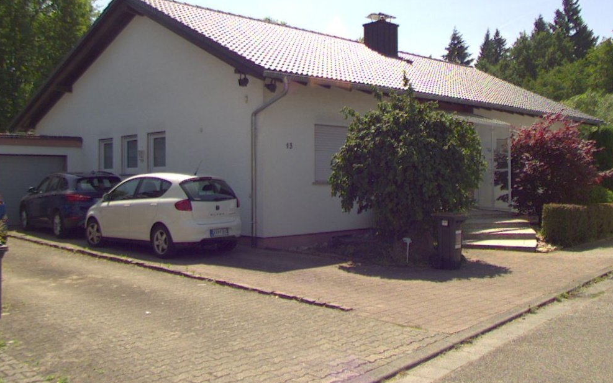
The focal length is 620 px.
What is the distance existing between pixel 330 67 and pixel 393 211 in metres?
4.63

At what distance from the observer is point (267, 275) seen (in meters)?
9.80

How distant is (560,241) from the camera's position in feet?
45.9

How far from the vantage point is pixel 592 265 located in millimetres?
10981

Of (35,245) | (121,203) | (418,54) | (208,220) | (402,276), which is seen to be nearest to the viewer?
(402,276)

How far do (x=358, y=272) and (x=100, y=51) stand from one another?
476 inches

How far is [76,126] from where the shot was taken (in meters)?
19.9

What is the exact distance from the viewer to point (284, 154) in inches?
529

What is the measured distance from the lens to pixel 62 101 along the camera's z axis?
2065 cm

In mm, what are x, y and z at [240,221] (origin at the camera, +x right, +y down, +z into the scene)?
(-1316, 557, 12154)

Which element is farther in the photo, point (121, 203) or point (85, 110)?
point (85, 110)

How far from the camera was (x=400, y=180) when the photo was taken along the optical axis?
1034cm

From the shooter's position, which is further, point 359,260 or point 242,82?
point 242,82

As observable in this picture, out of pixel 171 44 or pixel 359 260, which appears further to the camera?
pixel 171 44

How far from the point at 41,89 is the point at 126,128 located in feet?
15.9

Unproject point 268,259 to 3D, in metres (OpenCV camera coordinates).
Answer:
(-0.70, 1.20, 11.35)

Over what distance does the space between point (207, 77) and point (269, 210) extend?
3.63 m

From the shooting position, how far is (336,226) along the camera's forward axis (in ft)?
48.0

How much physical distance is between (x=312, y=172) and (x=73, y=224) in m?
5.84

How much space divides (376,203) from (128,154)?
1227cm

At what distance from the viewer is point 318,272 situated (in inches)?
395

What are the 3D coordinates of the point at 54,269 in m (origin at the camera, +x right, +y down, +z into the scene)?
(-4.25, 1.26, 10.35)

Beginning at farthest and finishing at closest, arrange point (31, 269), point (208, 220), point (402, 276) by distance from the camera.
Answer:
point (208, 220), point (31, 269), point (402, 276)
